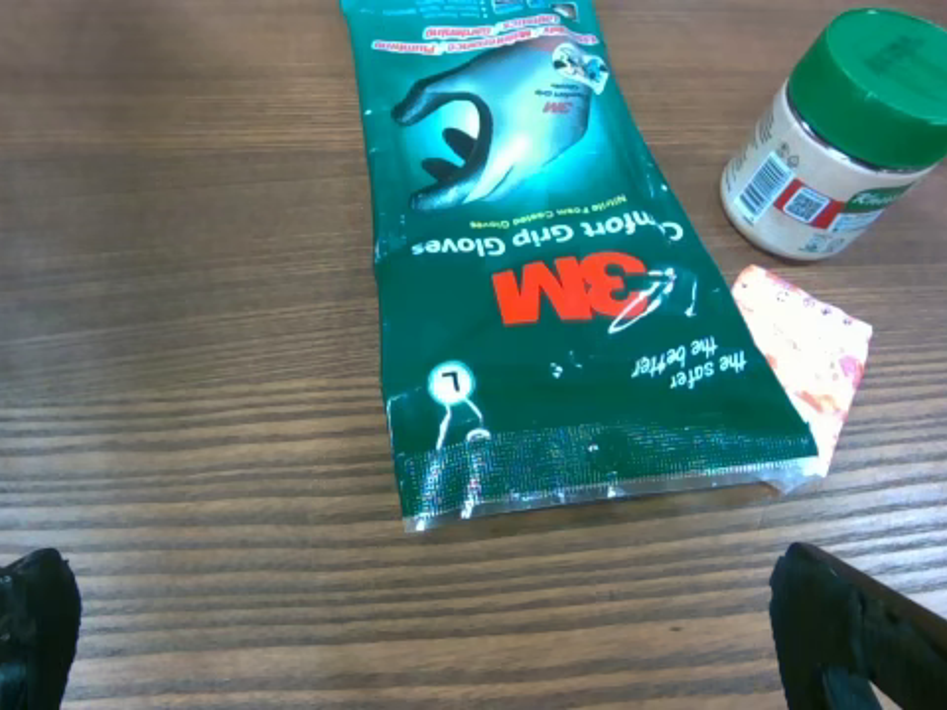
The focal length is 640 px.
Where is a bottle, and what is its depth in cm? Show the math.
Pixel: (886, 91)
Opposite edges: (791, 76), (904, 189)
Span in pixels = sqrt((904 - 791)**2 + (189 - 76)**2) = 160 px
Real span ~ 6.3 cm
Distance = focal length * real span / span in pixels = 640 * 6.3 / 160 = 25.2 cm
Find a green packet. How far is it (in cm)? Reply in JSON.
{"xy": [581, 387], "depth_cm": 22.0}
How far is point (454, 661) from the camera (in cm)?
20.1
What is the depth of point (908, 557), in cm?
23.4
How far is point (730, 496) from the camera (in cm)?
23.8
